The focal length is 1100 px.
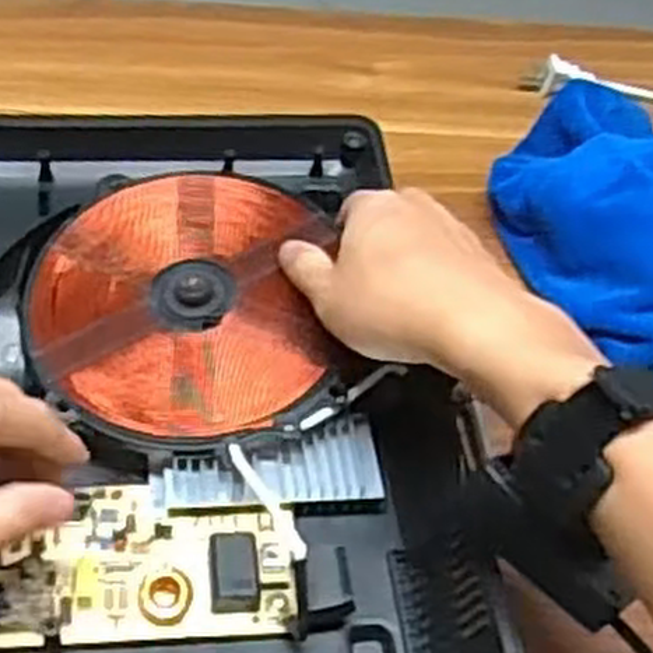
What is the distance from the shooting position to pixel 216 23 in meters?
0.742

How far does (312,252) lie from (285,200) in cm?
7.2

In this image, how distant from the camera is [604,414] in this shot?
372mm

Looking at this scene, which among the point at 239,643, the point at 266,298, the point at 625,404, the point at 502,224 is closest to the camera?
the point at 625,404

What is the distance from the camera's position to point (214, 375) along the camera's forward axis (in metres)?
0.495

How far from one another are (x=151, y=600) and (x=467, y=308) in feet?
0.570

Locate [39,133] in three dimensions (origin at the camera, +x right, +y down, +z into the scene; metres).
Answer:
(-0.160, -0.107, 0.601)

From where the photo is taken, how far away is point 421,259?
437 millimetres

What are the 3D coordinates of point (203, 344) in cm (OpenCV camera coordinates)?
(-5.6, 0.8, 50.4)

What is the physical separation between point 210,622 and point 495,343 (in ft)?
0.545

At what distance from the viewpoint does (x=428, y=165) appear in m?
0.695

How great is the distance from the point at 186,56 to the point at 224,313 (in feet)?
0.871

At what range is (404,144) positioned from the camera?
70.4 cm

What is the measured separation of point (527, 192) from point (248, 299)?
0.639 feet

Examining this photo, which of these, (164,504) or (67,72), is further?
(67,72)

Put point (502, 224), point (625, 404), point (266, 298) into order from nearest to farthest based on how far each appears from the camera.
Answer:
point (625, 404), point (266, 298), point (502, 224)

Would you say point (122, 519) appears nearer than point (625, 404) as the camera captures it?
No

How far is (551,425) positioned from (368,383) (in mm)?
136

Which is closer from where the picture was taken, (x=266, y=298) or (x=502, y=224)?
(x=266, y=298)

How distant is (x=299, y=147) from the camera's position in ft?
2.046

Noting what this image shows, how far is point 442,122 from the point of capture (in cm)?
71.6

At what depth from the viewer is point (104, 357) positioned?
0.501m

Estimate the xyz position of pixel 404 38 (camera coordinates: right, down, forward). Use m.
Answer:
(0.056, -0.205, 0.776)
